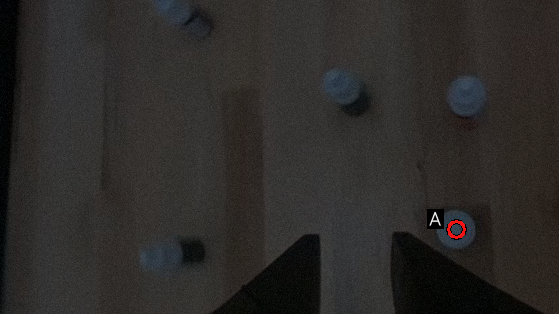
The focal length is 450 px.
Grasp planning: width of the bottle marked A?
0.7 inches
